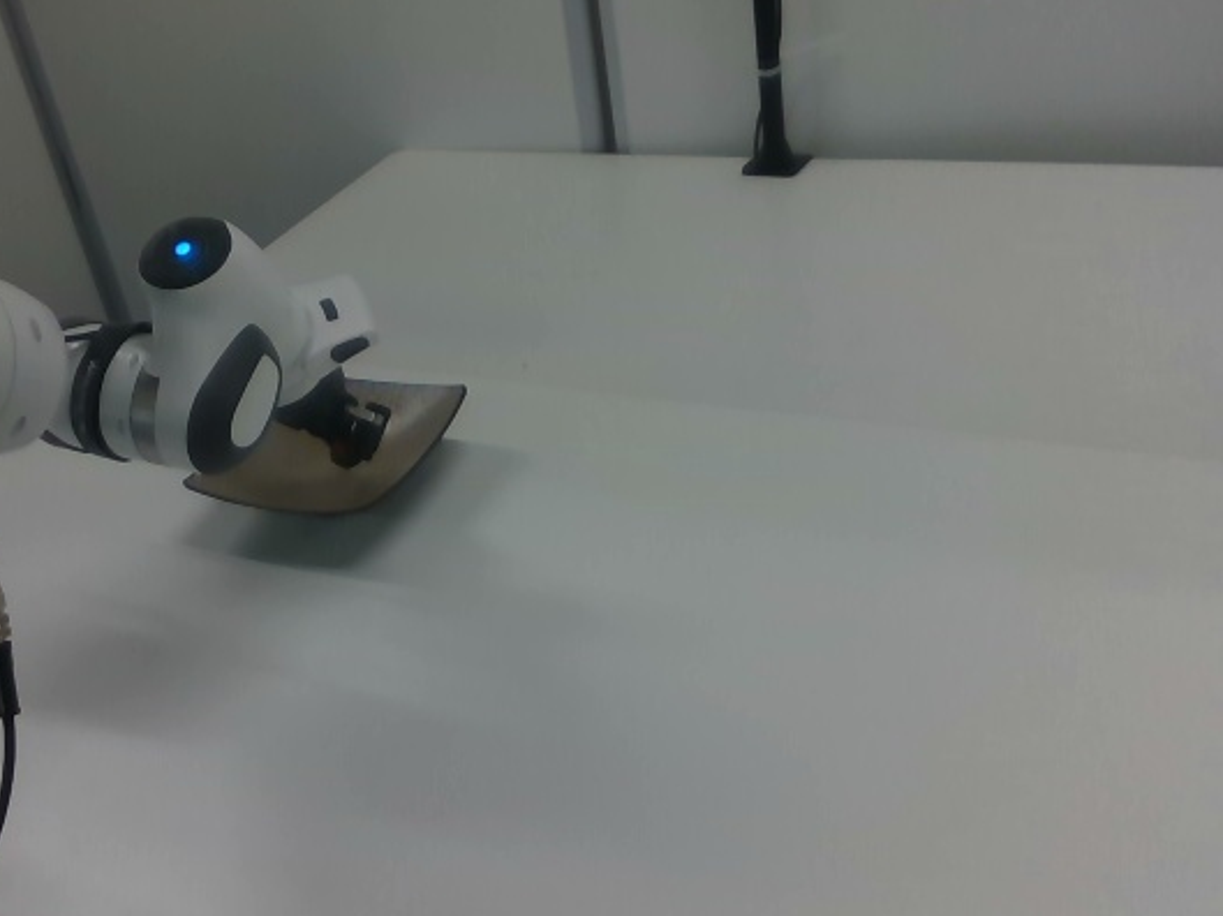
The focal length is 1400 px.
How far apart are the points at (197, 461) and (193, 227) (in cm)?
16.7
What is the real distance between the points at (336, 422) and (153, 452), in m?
0.238
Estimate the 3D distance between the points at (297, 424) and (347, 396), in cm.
5.1
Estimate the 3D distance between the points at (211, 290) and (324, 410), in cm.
21.6
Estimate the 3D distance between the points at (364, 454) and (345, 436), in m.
0.053
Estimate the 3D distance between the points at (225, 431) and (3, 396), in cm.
24.1
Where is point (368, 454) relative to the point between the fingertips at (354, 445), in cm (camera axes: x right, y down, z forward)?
1.4, 0.9, -1.8
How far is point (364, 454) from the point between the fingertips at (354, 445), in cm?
2.9
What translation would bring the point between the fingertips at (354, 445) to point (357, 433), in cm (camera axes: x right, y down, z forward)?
0.7, -1.0, -5.3
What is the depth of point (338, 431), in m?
1.231
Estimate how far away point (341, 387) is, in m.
1.185
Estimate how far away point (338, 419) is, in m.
1.210
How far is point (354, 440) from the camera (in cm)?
125.4
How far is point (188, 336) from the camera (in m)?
0.987
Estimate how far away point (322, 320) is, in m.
1.114
